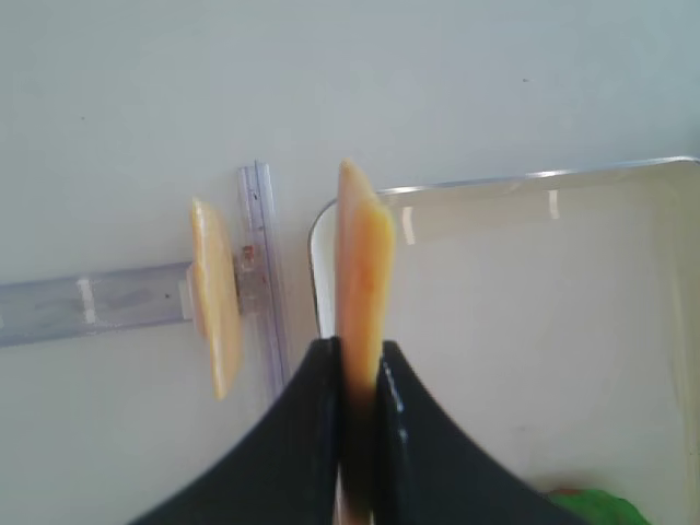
I want to know how far the cream tray near (526, 306) is from the camera. I need it in centimeters. Use a full sentence.
=> The estimated depth of the cream tray near (526, 306) from the camera is 33.6 cm.
Need depth of the surface at (27, 32) from the camera. I need it in centimeters. Use a full sentence.
=> The range from the camera to the surface at (27, 32) is 29.8 cm.
Next, the distance between the surface at (466, 86) and the surface at (347, 155). I need it in centimeters. Use a full sentence.
=> The distance separating the surface at (466, 86) and the surface at (347, 155) is roughly 8.4 cm.
Between the surface at (97, 321) and the cream tray near (526, 306), what's the distance in centimeters? Use a full sentence.
=> In the real scene, the surface at (97, 321) and the cream tray near (526, 306) are separated by 25.5 cm, point to point.
What is the depth value of the surface at (570, 24) in centimeters? Use a full sentence.
=> The distance from the camera to the surface at (570, 24) is 33.0 cm.
Find the depth of the surface at (187, 59). I need it in centimeters. Answer in a sentence.
=> The distance from the camera to the surface at (187, 59) comes out to 30.6 cm.
From the surface at (187, 59), how far is the surface at (27, 32) in centimeters? Use a full sentence.
=> As the crow flies, the surface at (187, 59) to the surface at (27, 32) is 8.7 cm.
